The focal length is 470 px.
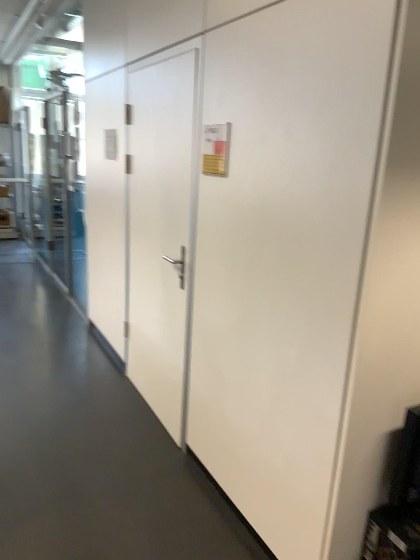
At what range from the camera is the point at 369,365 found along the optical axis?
146 cm

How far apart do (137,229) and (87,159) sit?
100 centimetres

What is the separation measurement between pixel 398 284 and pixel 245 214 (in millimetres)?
725

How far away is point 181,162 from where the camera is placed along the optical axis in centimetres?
245

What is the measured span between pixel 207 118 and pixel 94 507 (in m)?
1.83

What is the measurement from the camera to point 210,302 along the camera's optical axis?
2.18 m

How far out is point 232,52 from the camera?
1.86m

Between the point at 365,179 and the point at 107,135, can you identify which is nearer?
the point at 365,179

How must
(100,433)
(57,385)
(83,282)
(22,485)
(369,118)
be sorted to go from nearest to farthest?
(369,118)
(22,485)
(100,433)
(57,385)
(83,282)

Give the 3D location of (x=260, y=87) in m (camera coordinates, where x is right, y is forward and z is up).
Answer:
(0.19, 1.72, 0.68)

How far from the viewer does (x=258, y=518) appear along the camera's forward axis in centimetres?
194

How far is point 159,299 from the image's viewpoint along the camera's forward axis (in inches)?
106

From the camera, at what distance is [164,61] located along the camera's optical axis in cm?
247

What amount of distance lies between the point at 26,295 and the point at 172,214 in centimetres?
310

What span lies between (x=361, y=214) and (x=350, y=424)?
0.68 metres

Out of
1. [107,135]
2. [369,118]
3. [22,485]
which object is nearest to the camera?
[369,118]

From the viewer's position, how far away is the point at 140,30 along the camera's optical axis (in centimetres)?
252

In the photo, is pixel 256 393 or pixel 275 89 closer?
pixel 275 89

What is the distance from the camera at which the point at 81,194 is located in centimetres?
377

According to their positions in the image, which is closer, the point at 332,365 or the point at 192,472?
the point at 332,365

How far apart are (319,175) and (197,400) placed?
1390 mm

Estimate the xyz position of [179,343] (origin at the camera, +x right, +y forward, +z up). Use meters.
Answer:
(-0.16, 2.50, -0.37)

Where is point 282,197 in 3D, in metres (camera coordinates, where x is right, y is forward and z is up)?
(0.26, 1.64, 0.27)
